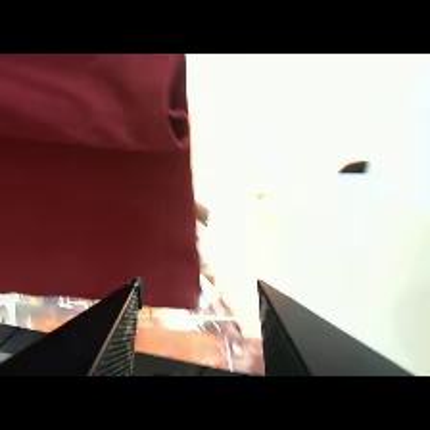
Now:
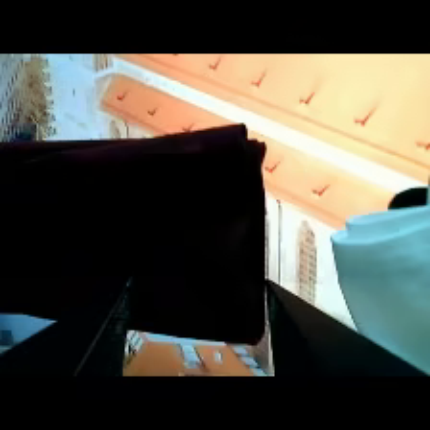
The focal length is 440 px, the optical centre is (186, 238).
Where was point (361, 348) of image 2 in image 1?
on the gripper
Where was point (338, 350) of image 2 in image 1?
on the gripper
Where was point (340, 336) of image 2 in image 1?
on the gripper
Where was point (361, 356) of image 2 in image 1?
on the gripper
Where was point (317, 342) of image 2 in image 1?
on the gripper
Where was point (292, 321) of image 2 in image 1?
on the gripper
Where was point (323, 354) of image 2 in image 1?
on the gripper
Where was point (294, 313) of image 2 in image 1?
on the gripper
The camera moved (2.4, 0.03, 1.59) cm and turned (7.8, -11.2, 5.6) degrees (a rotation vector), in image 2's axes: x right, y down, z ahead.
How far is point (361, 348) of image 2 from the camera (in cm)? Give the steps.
Match in image 1: it moves with the camera, so can't triangulate
Depth ≈ 14.0 cm
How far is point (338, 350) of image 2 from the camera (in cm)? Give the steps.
Match in image 1: it moves with the camera, so can't triangulate
Depth ≈ 13.9 cm
